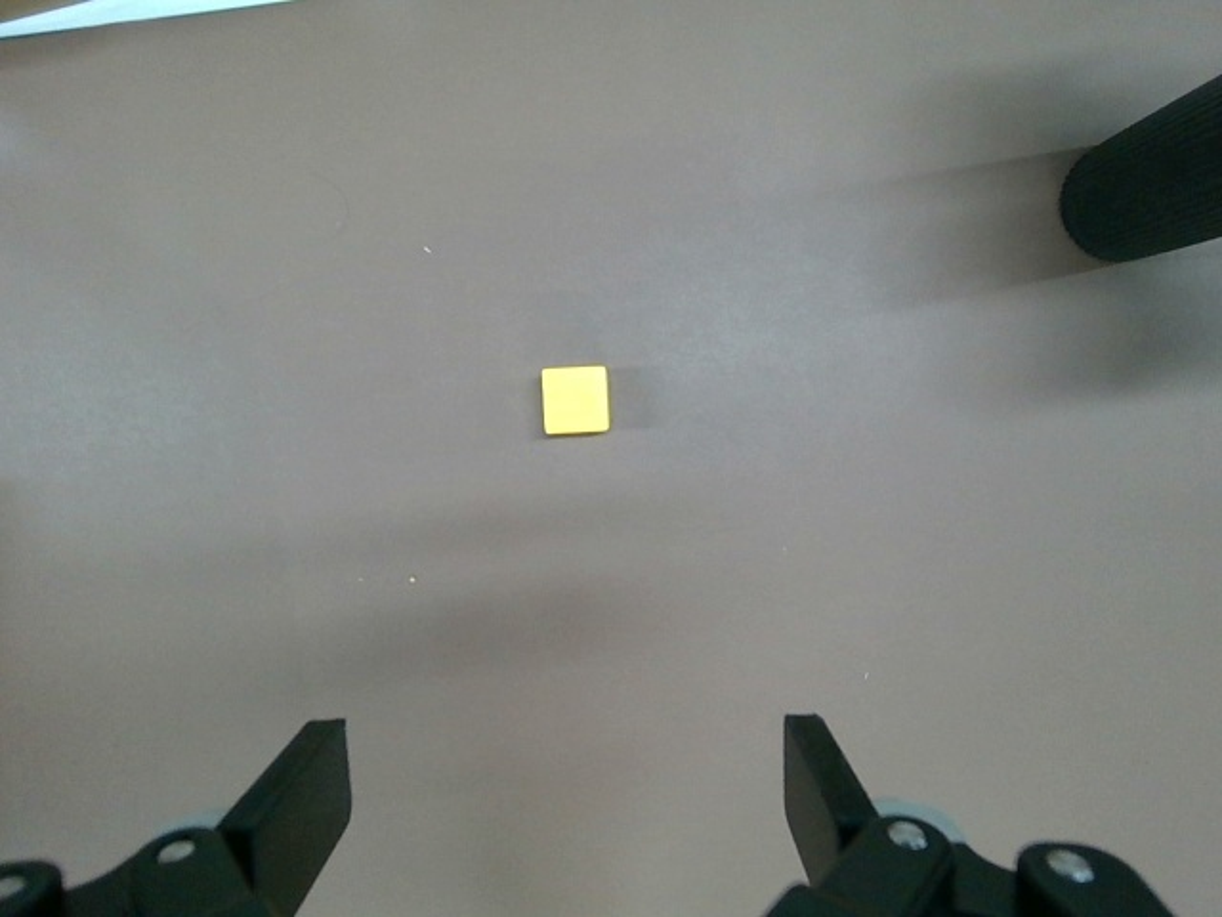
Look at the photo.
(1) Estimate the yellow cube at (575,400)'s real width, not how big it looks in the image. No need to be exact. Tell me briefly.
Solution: Best guess: 5 cm.
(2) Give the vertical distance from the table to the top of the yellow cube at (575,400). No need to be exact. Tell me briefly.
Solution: It reaches 4 cm.
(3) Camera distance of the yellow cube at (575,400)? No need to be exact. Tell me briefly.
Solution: Approximately 57 cm.
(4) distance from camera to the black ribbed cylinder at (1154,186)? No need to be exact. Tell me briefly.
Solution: Depth: 49 cm.
